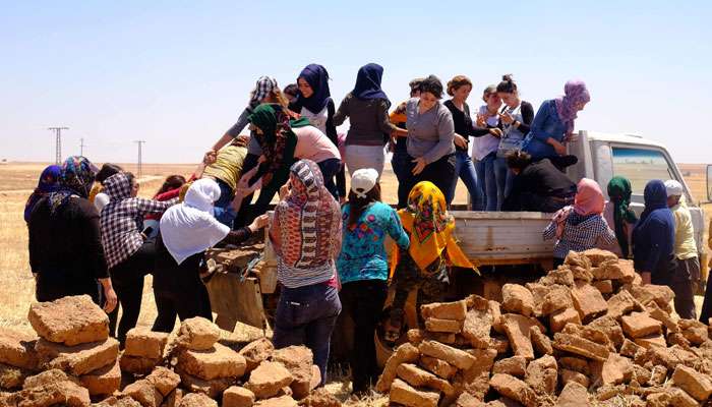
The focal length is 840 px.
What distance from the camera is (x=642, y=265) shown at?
702cm

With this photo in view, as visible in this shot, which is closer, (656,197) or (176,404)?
(176,404)

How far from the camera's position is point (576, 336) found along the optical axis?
5.64 metres

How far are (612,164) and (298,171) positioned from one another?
412 cm

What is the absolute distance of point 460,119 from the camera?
25.7ft

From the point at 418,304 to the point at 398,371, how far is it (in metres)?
0.96

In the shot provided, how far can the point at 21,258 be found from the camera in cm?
1427

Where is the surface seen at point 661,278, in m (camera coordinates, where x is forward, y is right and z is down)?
(7.20, 2.63, 0.64)

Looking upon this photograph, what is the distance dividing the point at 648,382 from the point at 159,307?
11.0ft

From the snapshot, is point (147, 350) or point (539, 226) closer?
point (147, 350)

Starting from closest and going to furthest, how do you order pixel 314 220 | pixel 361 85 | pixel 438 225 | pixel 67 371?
pixel 67 371
pixel 314 220
pixel 438 225
pixel 361 85

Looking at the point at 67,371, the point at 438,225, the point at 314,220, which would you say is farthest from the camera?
the point at 438,225

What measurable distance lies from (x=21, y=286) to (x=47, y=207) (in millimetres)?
6268

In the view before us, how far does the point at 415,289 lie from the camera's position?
605 centimetres

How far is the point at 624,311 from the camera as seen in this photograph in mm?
6203

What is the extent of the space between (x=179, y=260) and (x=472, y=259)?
2.27 m

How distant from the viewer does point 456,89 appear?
7.77 metres

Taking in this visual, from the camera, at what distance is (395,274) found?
604cm

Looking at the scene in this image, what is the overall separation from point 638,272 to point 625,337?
108 centimetres

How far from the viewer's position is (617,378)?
18.5ft

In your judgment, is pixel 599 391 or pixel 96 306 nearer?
pixel 96 306

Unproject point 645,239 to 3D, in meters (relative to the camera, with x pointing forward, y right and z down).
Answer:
(6.97, 2.41, 0.30)

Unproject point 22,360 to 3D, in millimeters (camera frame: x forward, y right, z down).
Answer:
(4238, -1684, 795)
